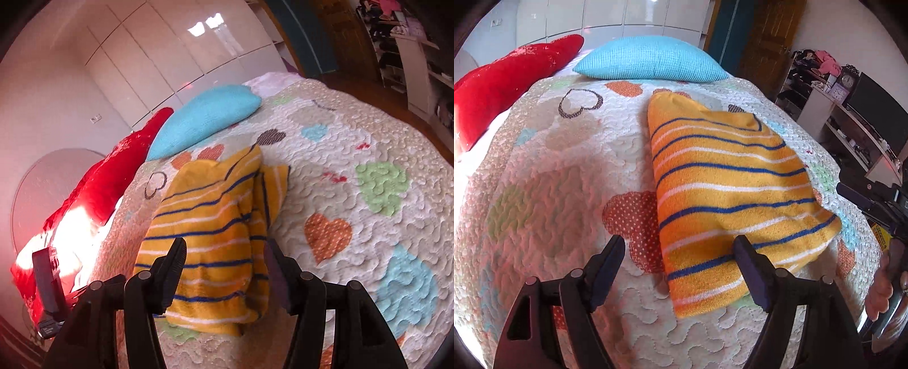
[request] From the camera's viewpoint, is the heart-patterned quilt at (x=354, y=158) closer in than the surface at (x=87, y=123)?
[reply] Yes
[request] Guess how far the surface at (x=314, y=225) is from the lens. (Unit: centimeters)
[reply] 18.1
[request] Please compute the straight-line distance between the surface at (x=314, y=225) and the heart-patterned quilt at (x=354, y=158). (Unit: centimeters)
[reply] 12.4
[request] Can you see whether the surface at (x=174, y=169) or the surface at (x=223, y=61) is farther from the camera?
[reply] surface at (x=223, y=61)
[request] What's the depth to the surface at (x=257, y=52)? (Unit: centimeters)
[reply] 138.5
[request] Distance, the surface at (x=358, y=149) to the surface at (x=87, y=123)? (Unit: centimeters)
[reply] 232.5
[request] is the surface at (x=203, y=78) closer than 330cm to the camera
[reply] Yes
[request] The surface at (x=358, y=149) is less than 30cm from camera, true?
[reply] Yes
